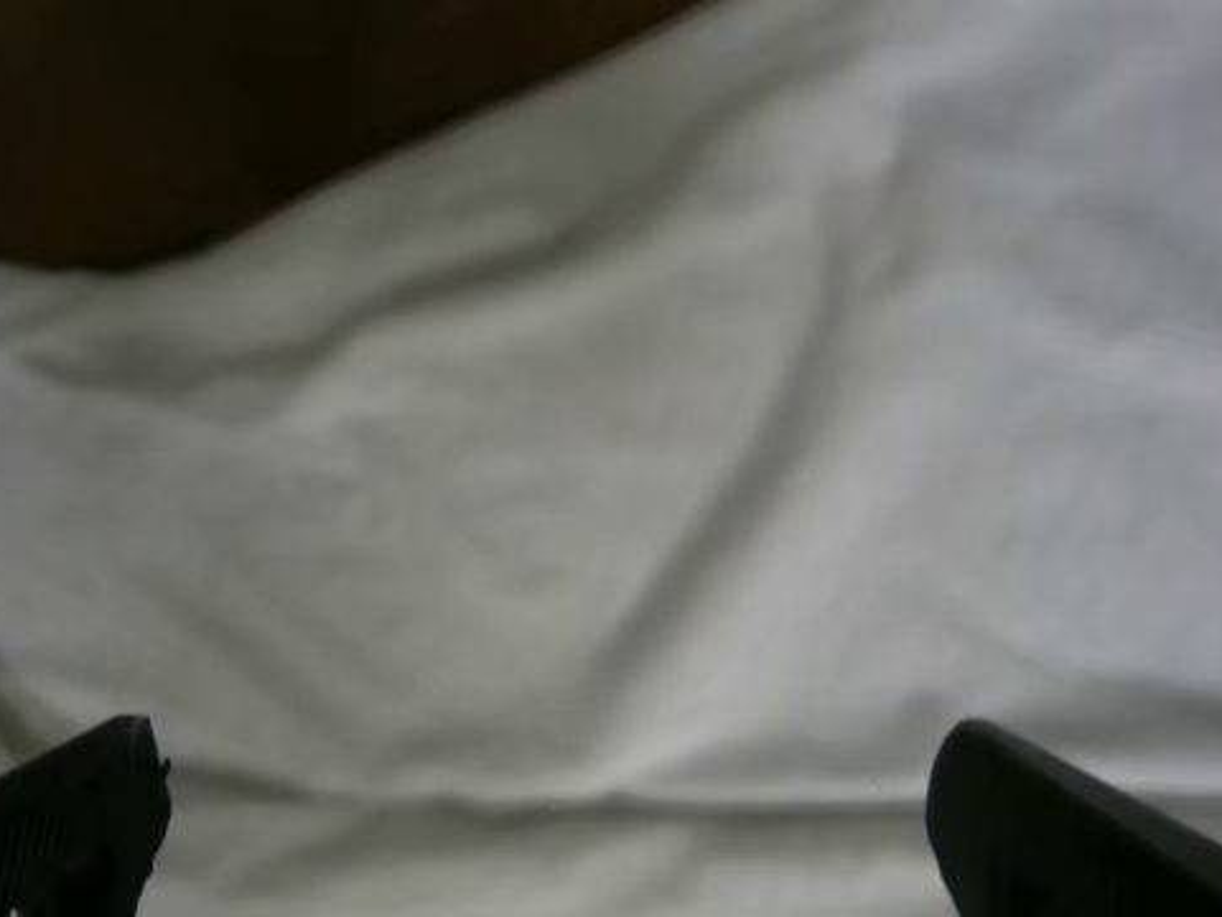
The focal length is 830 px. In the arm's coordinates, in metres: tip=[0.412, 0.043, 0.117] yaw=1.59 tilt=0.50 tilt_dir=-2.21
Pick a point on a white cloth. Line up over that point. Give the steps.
White cloth: pixel (762, 424)
Spot straight below the gripper: (747, 537)
Error right in the image: about 0.004 m
Error up in the image: about 0.029 m
Image right, in the arm's axes = (cos(yaw), sin(yaw)) = (cos(1.59), sin(1.59)) = (-0.019, 1.000)
Image up, in the arm's axes = (-sin(yaw), cos(yaw)) = (-1.000, -0.019)
Move = error right * image right + error up * image up = 0.004 * (-0.019, 1.000) + 0.029 * (-1.000, -0.019) = (-0.029, 0.003) m
Goal = tip + move = (0.412, 0.043) + (-0.029, 0.003) = (0.383, 0.046) m
Distance to move = sqrt((-0.029)^2 + 0.003^2) = 0.029 m
Already lined up (within 0.02 m)? 0.029 >= 0.02, so no
